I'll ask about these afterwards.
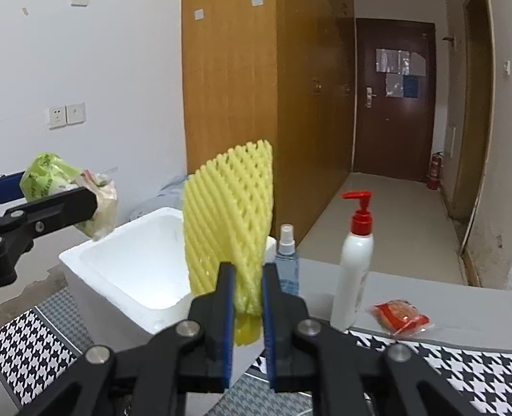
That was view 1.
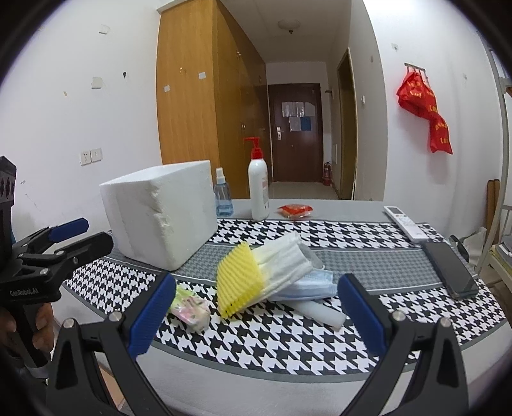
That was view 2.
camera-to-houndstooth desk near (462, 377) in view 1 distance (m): 0.3
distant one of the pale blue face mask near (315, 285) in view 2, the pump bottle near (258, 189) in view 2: pump bottle
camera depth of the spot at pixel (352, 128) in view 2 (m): 2.3
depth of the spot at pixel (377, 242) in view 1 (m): 2.1
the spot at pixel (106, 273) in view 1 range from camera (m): 0.3
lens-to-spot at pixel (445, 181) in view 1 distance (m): 2.8
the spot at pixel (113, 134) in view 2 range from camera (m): 1.0
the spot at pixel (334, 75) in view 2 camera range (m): 2.3
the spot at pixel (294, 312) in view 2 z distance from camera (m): 0.2
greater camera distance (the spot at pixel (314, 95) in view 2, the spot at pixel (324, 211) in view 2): spot at pixel (314, 95) in view 2
